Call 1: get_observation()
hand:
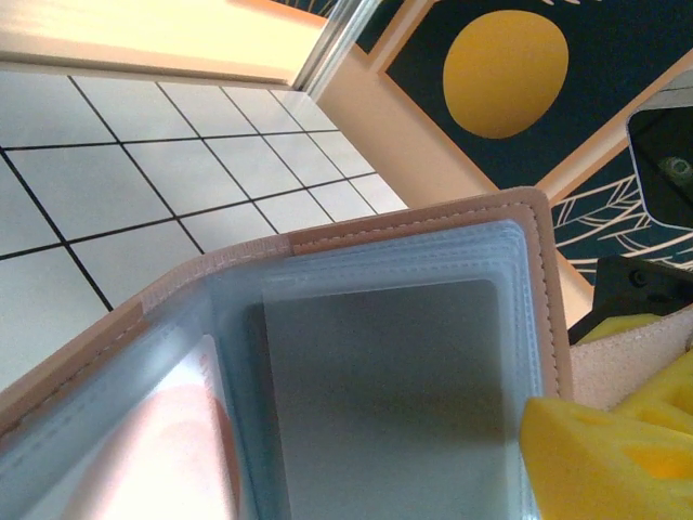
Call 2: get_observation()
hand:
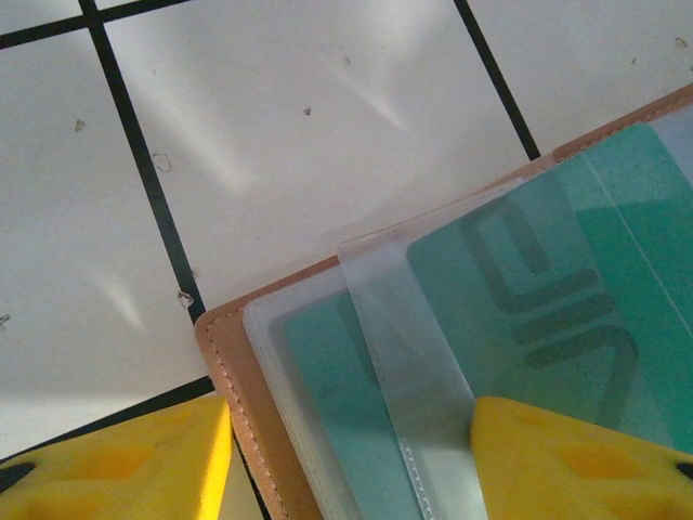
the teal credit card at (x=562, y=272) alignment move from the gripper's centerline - right: 0.05 m, up: 0.03 m
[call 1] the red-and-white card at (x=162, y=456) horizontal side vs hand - left
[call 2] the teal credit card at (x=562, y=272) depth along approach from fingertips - 0.02 m
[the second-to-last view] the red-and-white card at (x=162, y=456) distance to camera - 0.08 m
